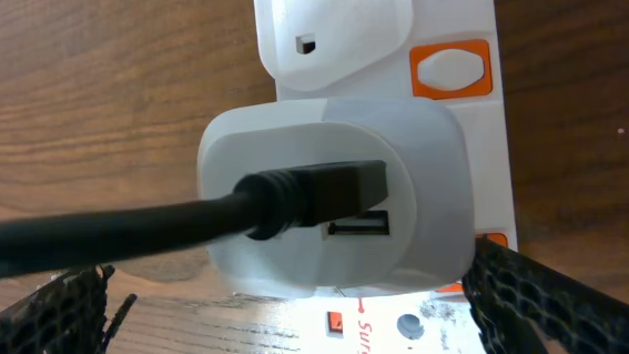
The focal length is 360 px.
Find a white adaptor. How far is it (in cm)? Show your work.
Location: (376, 21)
Endpoints: (204, 136), (503, 108)
Size in the image = sqrt((503 - 204)**2 + (136 - 108)**2) = 300 px
True size ~ 8.3 cm
Depth = focal length * true size / size in the image = 360 * 8.3 / 300 = 10.0 cm
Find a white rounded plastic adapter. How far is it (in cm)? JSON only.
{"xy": [401, 131], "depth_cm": 7.7}
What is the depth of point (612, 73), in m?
0.11
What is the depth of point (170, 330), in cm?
17.5
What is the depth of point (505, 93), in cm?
11.7
